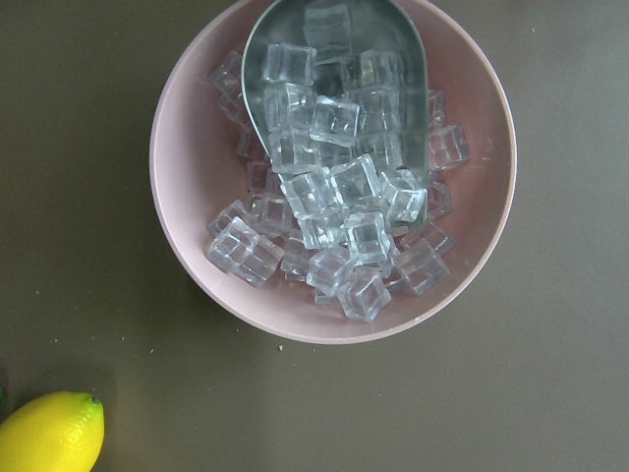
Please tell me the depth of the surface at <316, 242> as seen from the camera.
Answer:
Around 26.6 centimetres.
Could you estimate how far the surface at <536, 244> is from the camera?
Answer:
It's 34.7 centimetres away.
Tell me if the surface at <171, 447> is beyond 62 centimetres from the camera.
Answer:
No.
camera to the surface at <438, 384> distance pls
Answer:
Around 35.1 centimetres.
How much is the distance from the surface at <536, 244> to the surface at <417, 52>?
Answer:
That's roughly 18.5 centimetres.
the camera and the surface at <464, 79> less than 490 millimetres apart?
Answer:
Yes.
